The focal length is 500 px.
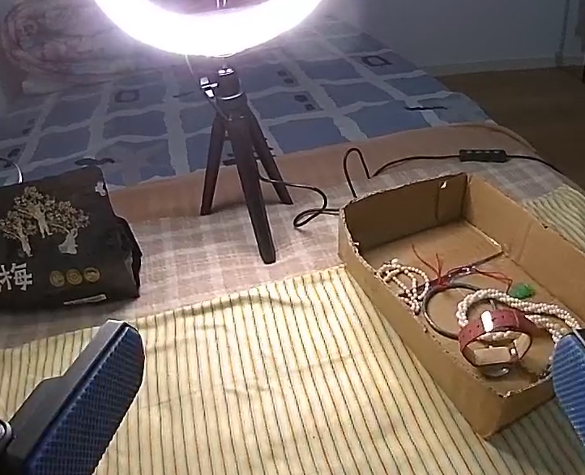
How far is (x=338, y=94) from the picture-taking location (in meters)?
0.97

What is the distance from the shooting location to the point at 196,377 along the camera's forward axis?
41.4 centimetres

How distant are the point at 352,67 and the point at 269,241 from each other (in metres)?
0.71

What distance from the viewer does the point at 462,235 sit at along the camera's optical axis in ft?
1.74

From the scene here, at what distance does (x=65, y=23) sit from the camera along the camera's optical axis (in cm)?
103.8

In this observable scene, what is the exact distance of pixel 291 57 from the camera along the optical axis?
1.19 meters

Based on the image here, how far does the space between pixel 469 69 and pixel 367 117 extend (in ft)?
4.51

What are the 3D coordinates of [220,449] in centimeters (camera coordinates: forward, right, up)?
(35.5, -5.7, -16.1)

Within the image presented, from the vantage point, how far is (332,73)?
1079 mm

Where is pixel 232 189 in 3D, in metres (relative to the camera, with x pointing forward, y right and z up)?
(0.663, -0.081, 0.063)

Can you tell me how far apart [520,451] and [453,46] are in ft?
6.21

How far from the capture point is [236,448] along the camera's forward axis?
0.36 metres

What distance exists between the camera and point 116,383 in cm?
9.7

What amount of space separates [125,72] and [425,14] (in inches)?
48.24

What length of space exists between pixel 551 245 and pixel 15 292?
0.54 m

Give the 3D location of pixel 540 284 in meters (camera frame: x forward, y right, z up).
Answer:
(0.458, 0.246, -0.052)

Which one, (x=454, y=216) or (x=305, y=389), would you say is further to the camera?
(x=454, y=216)

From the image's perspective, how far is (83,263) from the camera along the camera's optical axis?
46.2cm

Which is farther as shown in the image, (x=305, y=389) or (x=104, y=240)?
(x=104, y=240)

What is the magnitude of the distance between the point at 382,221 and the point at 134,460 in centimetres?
33.7

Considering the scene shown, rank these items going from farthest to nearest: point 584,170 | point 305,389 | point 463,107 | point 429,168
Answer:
point 584,170 → point 463,107 → point 429,168 → point 305,389

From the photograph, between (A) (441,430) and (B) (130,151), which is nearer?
(A) (441,430)

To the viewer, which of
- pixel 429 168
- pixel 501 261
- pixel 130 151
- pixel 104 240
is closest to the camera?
pixel 104 240
